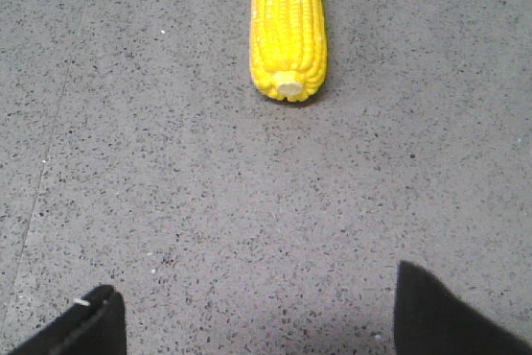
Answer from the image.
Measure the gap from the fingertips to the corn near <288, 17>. 23.8 cm
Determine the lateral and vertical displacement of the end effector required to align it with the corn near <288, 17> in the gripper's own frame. right 1.7 cm and up 6.5 cm
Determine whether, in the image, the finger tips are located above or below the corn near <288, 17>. below
